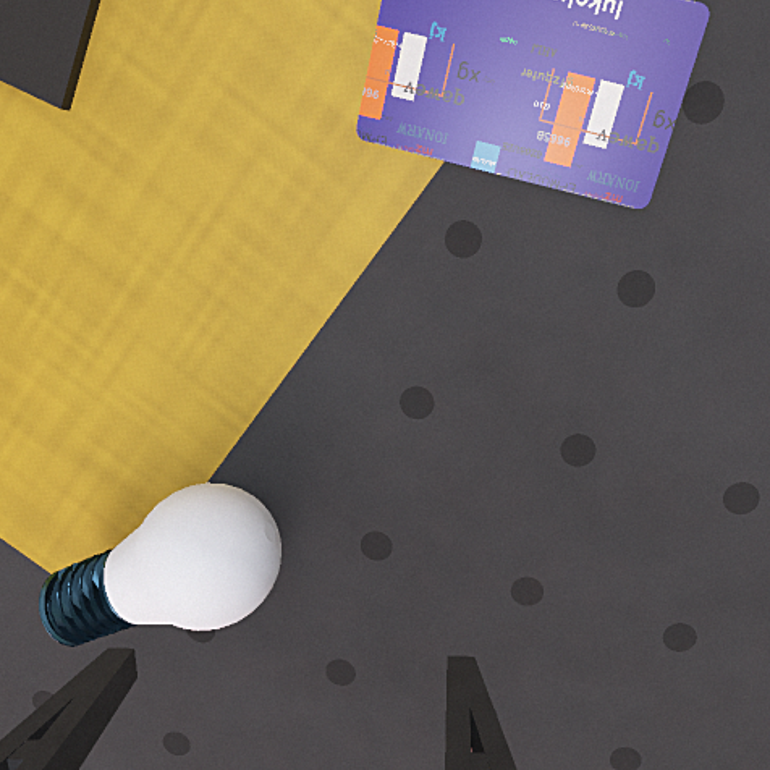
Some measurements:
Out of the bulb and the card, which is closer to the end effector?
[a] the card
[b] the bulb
b
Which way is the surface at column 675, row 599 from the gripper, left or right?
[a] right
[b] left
a
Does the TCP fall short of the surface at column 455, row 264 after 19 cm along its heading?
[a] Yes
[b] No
b
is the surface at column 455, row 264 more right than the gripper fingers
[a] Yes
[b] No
a
